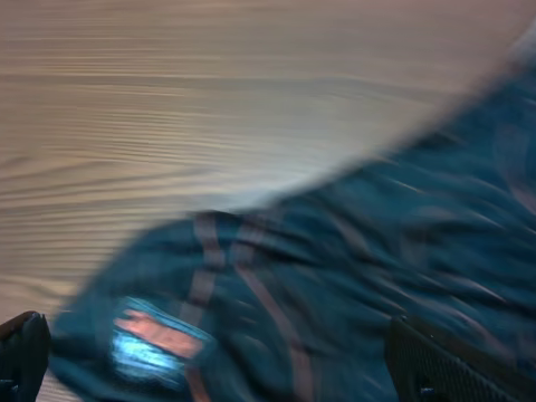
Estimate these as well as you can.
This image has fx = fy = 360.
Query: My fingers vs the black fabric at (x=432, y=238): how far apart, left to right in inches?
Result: 7in right
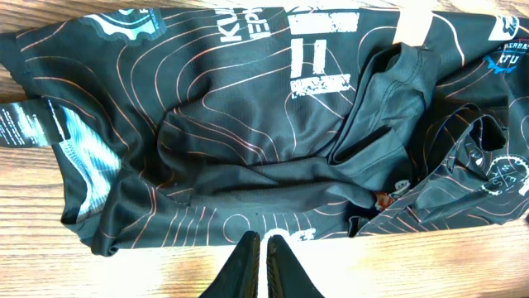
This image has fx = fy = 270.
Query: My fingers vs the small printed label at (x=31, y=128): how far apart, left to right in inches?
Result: 6in left
